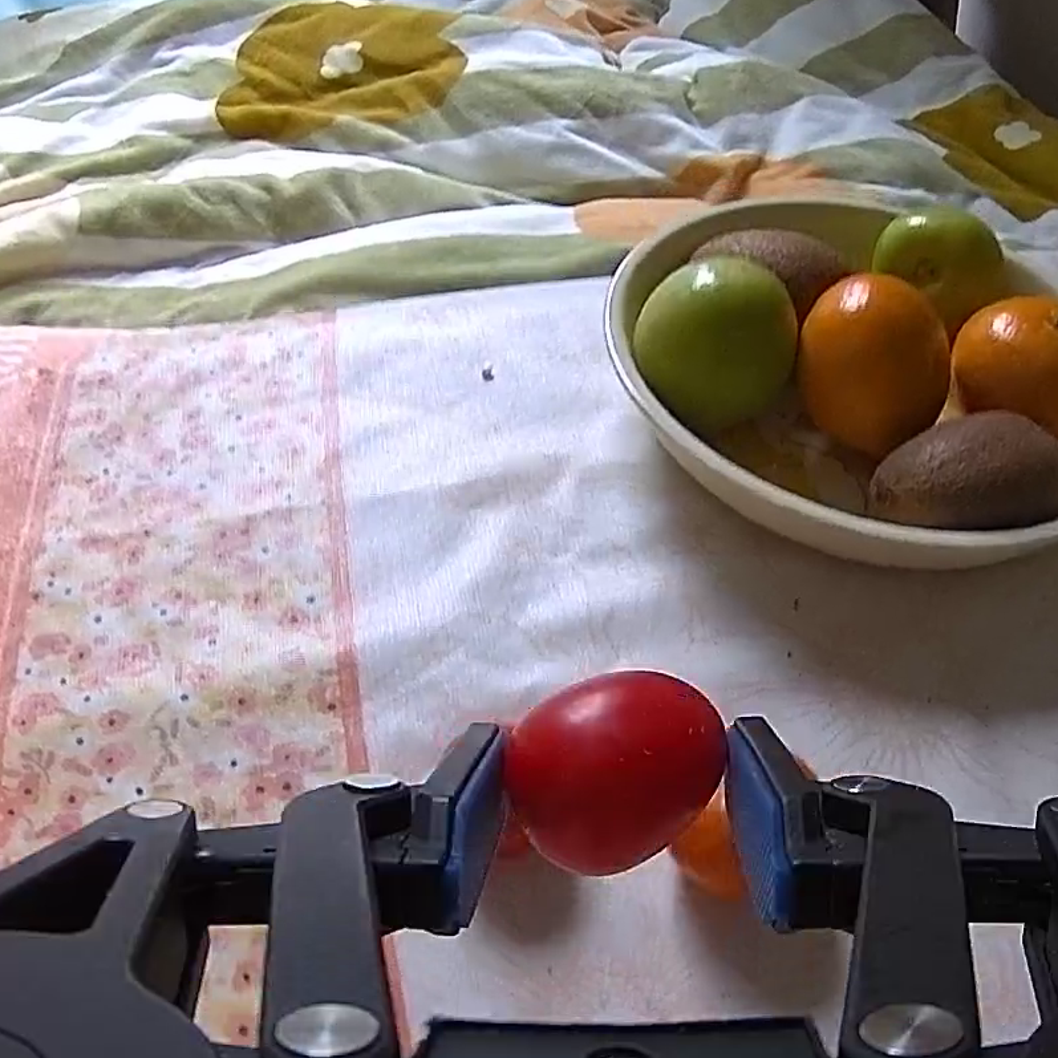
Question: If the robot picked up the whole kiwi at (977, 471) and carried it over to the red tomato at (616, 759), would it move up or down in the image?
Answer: down

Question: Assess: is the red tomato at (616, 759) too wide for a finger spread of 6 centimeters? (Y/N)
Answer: N

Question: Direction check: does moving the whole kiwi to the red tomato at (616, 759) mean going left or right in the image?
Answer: left

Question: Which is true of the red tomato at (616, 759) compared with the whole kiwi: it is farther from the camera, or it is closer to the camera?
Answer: closer

